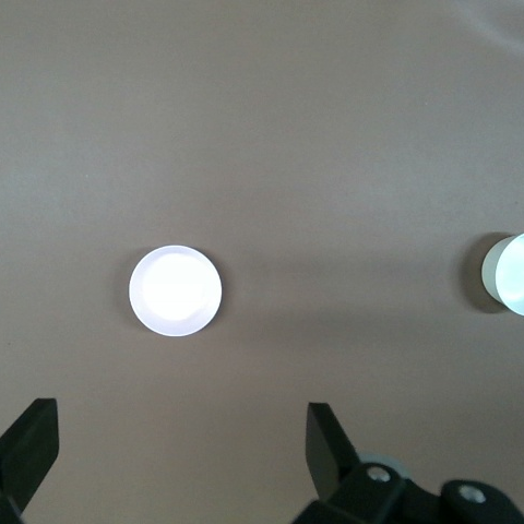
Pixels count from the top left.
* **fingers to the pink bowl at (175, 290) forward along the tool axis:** 422 mm
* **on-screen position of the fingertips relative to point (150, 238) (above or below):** below
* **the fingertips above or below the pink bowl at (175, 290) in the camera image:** below
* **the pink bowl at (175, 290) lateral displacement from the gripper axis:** left by 38 mm
